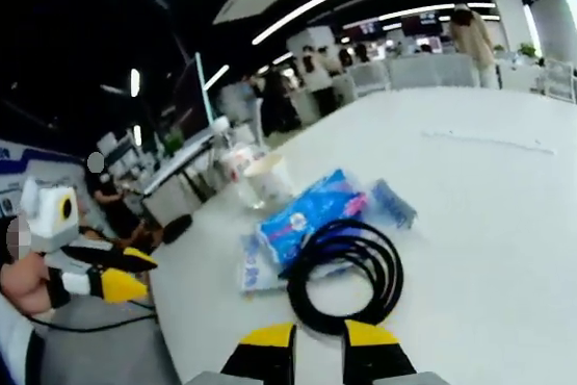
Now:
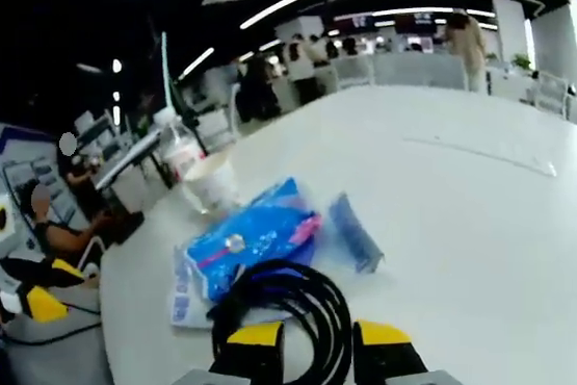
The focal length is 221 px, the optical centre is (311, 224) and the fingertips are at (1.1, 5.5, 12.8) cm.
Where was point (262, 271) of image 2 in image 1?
[326, 234]
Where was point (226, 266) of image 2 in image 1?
[291, 239]
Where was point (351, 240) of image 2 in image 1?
[391, 208]
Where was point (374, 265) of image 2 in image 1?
[410, 222]
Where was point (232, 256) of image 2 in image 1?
[295, 231]
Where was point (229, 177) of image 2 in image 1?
[284, 173]
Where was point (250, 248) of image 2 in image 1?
[310, 223]
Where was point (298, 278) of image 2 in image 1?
[356, 236]
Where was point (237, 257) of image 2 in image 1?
[300, 231]
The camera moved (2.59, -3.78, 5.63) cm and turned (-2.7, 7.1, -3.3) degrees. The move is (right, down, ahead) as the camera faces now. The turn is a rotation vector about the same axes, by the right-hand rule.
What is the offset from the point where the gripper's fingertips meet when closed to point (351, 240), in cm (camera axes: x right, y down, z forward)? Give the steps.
In image 1: (391, 208)
Lens distortion: small
With the camera's turn undone = (391, 208) rotated by (2.7, -7.1, 3.3) degrees = (363, 202)
Parallax in y = 202 - 240 = -38 px
Pixels from centre = 202 - 224 = -22 px
Depth = (focal length · move down - pixels from centre · move ahead) / parallax = (221 · (-3.78) - (-22) · 5.63) / (-38) = (-835.38 - (-123.86)) / (-38) = -711.52 / (-38) = 18.7 cm
Right of the camera = (x - centre x) · depth / focal length = (351 - 311) · 18.7 / 221 = 3.4 cm
Down from the camera = (y - centre y) · depth / focal length = (240 - 224) · 18.7 / 221 = 1.4 cm
Offset = (right, down, depth) - fingertips = (3.4, 1.4, 18.7) - (1.1, 5.5, 12.8) = (2.3, -4.1, 5.9) cm
Would the fingertips close on that exact spot? no
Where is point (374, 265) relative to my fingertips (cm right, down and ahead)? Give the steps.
In image 1: (410, 222)
Lens distortion: small
With the camera's turn undone = (410, 222) rotated by (2.7, -7.1, 3.3) degrees = (379, 217)
Parallax in y = 217 - 265 = -48 px
Pixels from centre = 217 - 224 = -7 px
Depth = (focal length · move down - pixels from centre · move ahead) / parallax = (221 · (-3.78) - (-7) · 5.63) / (-48) = (-835.38 - (-39.41)) / (-48) = -795.97 / (-48) = 16.6 cm
Right of the camera ≈ 5.0 cm
Down from the camera ≈ 3.2 cm
Offset = (right, down, depth) - fingertips = (5.0, 3.2, 16.6) - (1.1, 5.5, 12.8) = (3.9, -2.3, 3.8) cm
Would the fingertips close on that exact spot? no
